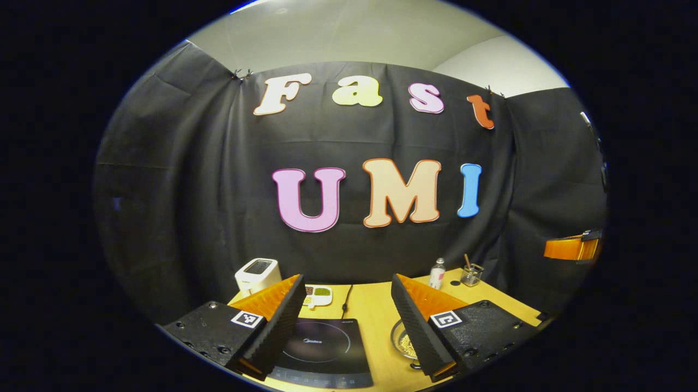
Operator: Tell me: the desk at (x=373, y=305) or the surface at (x=217, y=246), which is nearer the camera?
Robot: The desk at (x=373, y=305)
Operator: depth of the surface at (x=399, y=195)
A rough figure will do.
Robot: 68 centimeters
Operator: the depth at the surface at (x=243, y=260)? A rough figure will do.
Robot: 67 centimeters
